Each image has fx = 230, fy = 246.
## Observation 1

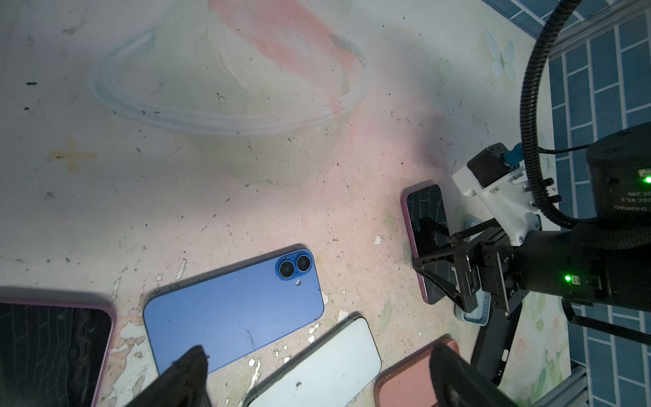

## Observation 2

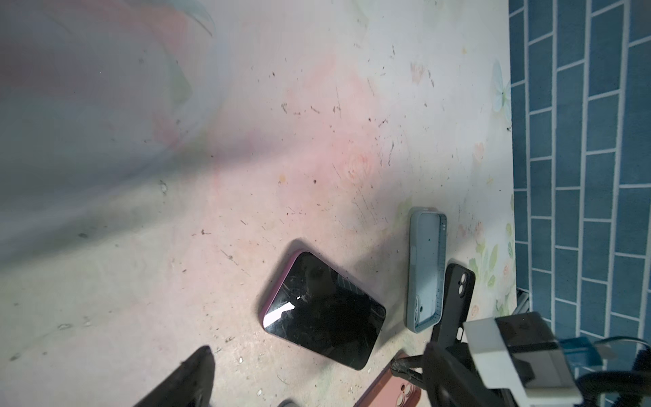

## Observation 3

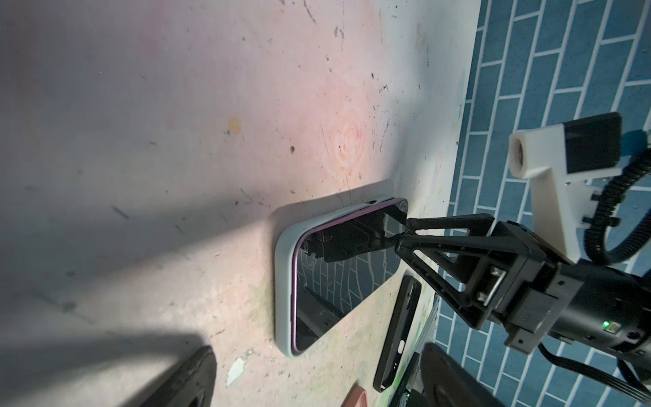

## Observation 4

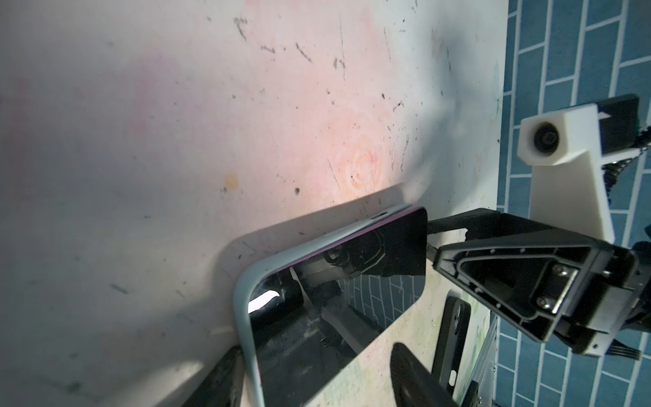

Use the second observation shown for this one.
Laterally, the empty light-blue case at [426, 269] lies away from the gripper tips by 15.7 cm to the right.
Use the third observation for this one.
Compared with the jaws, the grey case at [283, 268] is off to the left.
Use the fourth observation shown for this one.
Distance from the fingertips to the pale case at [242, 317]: 3.3 cm.
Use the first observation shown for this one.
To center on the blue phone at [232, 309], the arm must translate left.
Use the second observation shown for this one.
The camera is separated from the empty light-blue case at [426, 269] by 32.0 cm.
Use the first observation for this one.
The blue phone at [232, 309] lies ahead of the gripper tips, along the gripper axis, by 8.7 cm.
